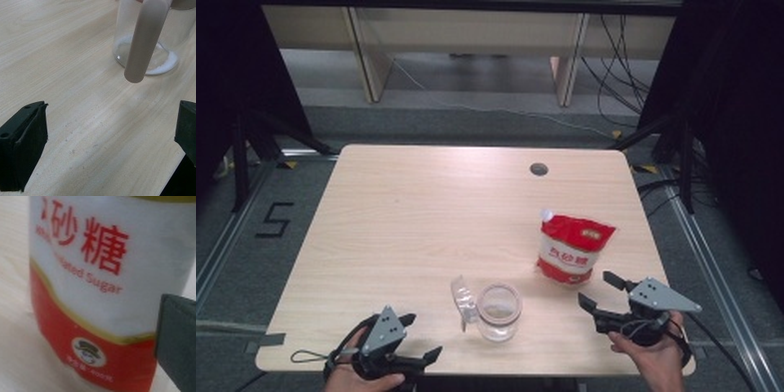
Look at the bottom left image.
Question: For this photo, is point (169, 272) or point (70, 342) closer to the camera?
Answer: point (169, 272)

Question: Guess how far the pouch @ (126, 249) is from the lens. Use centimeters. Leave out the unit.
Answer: 13.3

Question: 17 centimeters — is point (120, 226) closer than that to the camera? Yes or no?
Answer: yes

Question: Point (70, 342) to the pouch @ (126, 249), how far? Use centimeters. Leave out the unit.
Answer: 7.3

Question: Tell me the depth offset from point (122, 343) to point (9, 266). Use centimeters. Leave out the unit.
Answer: 14.0

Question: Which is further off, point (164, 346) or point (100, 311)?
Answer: point (100, 311)

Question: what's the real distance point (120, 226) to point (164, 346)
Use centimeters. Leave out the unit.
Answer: 5.2

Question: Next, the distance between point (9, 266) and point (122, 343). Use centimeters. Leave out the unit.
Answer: 18.1

